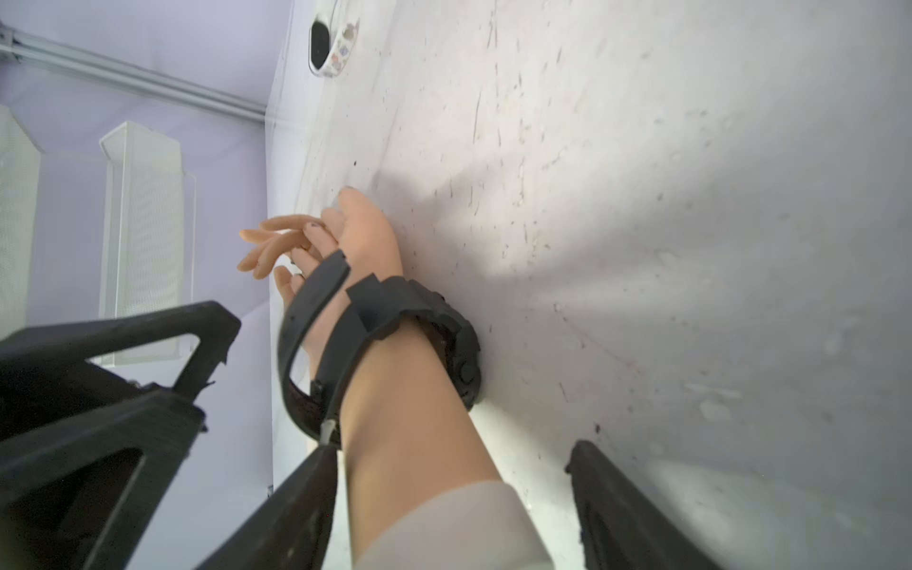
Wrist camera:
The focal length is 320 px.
Question: Could you work out how far sideways the hand has to go to line up with the black-strapped watch @ 384,301, in millimetres?
Answer: left 27 mm

Question: What's the end-effector-frame vertical offset between the gripper's line and the black-strapped watch @ 384,301, in millimetres?
Answer: up 23 mm

Question: In the approach direction, what's the distance between the fingertips and the black-strapped watch @ 384,301, in millimetres?
Answer: approximately 48 mm

